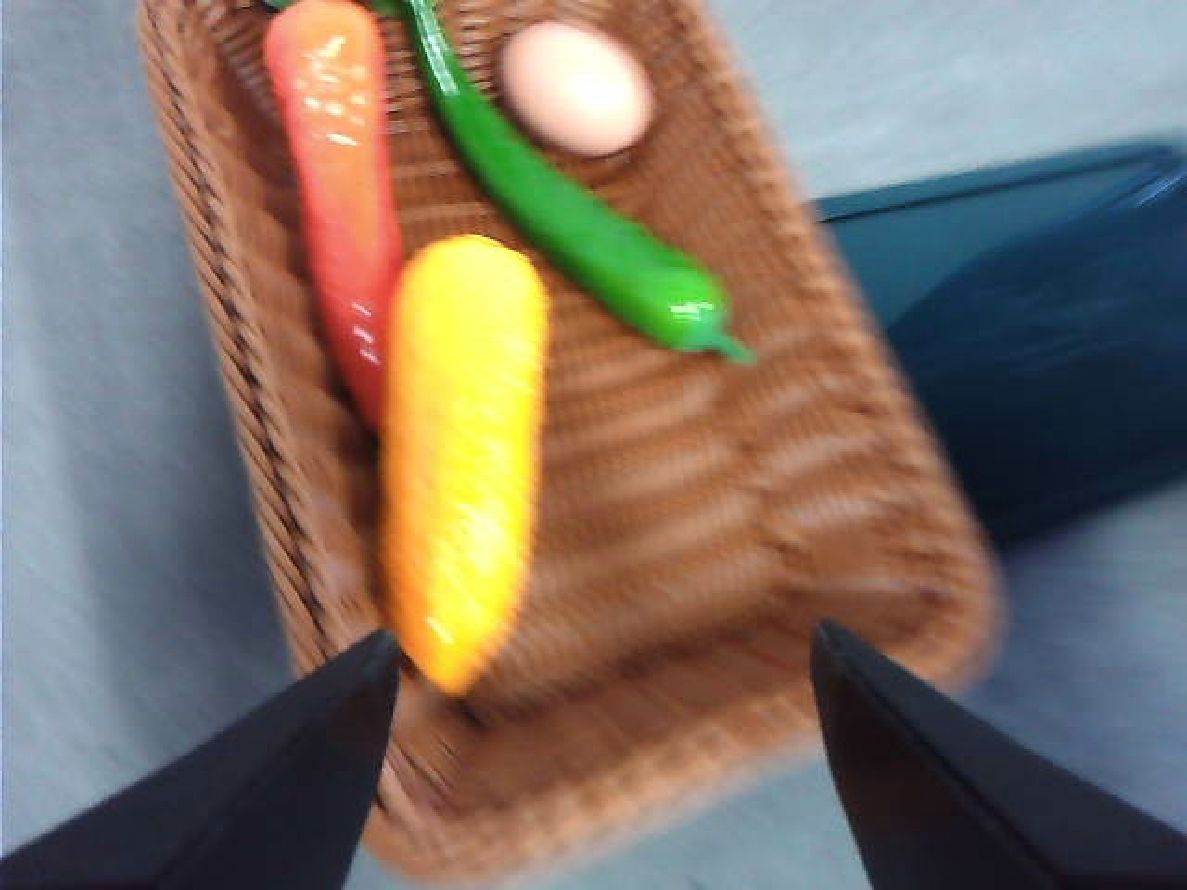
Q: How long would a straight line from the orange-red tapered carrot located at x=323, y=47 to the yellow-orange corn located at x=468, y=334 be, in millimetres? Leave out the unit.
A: 109
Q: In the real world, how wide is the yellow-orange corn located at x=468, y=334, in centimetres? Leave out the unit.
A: 4.6
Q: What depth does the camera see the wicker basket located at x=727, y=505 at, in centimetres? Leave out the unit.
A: 30.8
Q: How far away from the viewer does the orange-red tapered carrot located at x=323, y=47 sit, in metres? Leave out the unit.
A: 0.275
